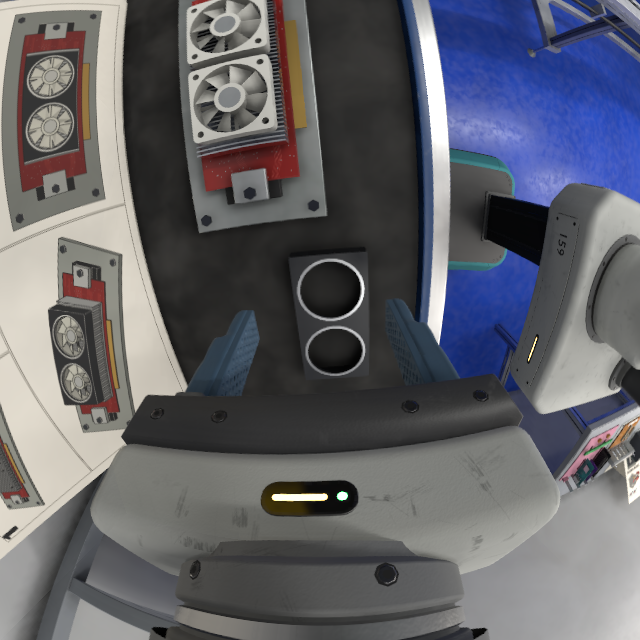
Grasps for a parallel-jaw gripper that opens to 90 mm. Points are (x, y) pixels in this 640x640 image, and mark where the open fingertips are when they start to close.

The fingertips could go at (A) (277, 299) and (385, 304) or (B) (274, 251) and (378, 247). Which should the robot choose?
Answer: A

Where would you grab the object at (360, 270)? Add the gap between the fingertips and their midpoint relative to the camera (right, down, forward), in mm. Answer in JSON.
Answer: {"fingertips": [[285, 320], [379, 312]], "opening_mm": 80, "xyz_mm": [10, -3, 239]}

